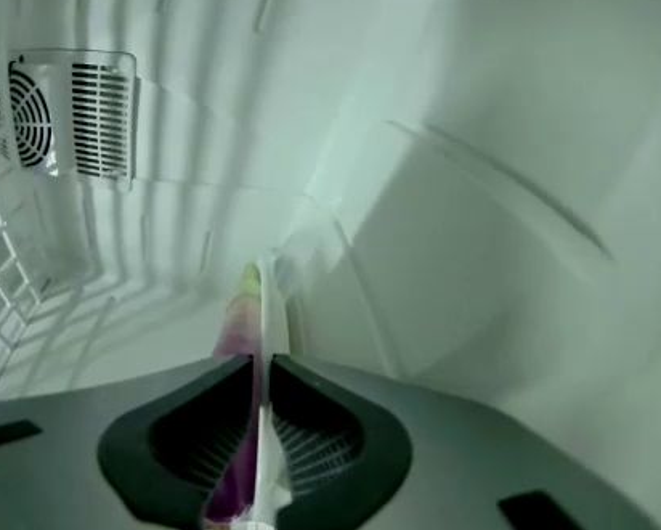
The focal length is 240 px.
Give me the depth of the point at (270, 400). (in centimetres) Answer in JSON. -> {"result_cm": 10.5}
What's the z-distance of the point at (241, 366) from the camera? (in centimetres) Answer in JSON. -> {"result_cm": 9.4}
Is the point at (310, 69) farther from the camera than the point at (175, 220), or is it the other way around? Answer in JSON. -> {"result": "point at (175, 220)"}
